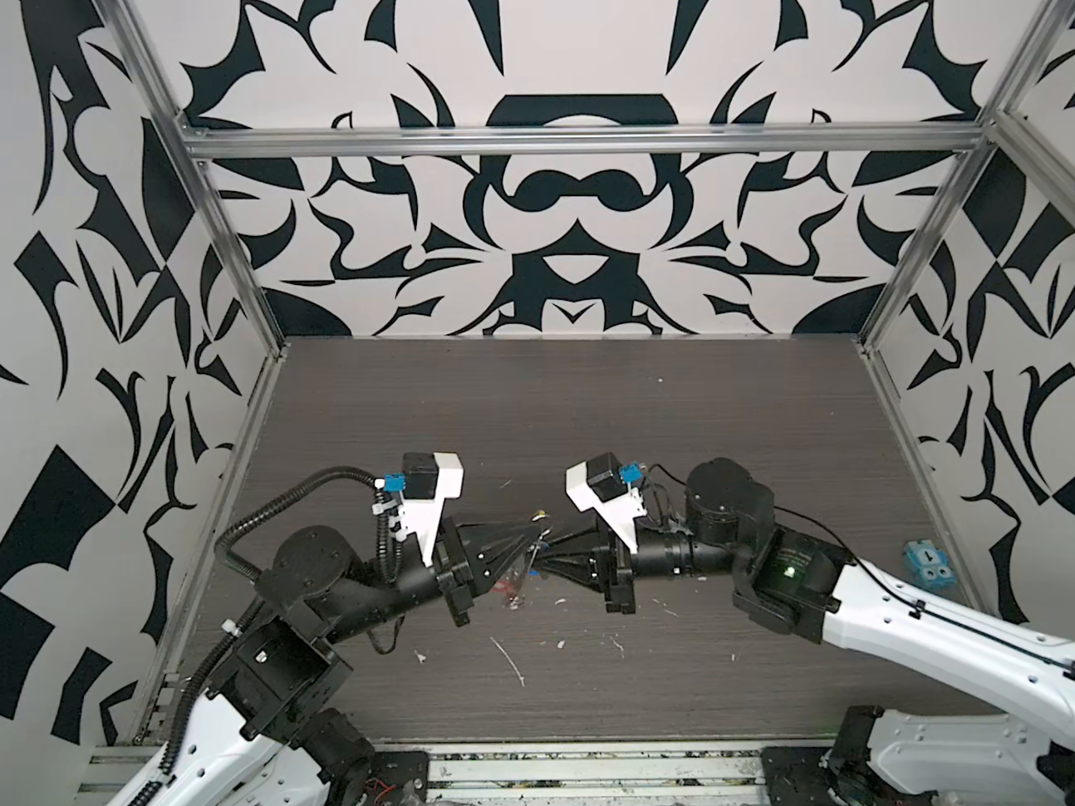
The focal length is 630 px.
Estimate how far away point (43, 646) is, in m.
0.701
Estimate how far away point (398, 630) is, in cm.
60.4
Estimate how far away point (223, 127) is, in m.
0.945
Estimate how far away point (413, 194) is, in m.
1.037
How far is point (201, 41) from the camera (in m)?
0.850
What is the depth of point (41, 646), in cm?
69.8
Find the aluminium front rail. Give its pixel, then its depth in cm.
(689, 782), 76.6 cm
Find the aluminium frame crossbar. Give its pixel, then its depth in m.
(188, 138), 0.927 m
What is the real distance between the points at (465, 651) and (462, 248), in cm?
67.3
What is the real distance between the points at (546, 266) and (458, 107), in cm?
31.6
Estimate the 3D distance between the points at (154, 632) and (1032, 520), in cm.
125.3
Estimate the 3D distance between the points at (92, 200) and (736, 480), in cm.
82.9
